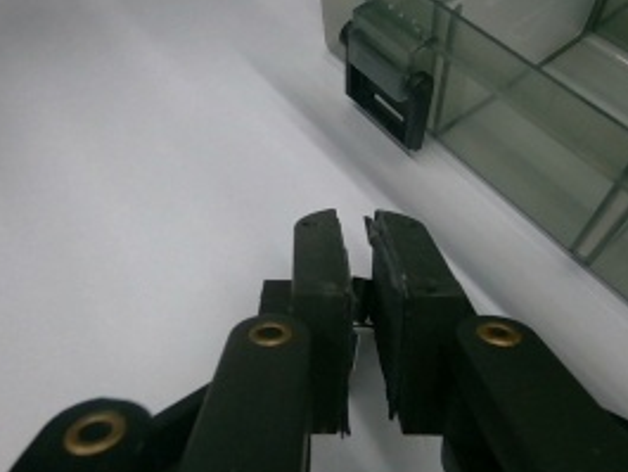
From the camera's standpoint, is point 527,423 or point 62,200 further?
point 62,200

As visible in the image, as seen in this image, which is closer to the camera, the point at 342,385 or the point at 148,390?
the point at 342,385

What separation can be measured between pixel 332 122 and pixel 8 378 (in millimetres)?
103

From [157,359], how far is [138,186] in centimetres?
5.0

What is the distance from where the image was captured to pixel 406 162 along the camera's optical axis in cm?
13.7

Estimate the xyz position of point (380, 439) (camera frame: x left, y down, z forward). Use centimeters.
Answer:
(-1.3, 4.1, 10.4)

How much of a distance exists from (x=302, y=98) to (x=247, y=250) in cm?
5.2

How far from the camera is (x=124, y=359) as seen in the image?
117mm

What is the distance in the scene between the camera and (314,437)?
0.105m

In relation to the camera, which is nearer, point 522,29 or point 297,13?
point 522,29

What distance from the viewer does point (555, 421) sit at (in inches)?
2.16

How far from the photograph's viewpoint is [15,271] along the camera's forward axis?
13.0cm

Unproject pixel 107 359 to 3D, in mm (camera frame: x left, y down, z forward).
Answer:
(47, 28, 117)

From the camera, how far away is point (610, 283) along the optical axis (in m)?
0.113

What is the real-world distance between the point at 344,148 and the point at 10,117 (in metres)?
0.105

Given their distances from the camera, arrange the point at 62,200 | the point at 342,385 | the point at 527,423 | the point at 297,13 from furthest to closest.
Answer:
the point at 297,13
the point at 62,200
the point at 342,385
the point at 527,423

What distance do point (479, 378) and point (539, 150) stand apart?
0.198 ft

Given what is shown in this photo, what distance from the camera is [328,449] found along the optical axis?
0.342 ft

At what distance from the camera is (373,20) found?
11.5cm

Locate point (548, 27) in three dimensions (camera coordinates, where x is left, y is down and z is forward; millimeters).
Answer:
(-63, -56, 136)

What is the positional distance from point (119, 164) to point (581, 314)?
12.4cm

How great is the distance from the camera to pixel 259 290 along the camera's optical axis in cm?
12.2

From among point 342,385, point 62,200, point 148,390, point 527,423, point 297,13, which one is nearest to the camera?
point 527,423
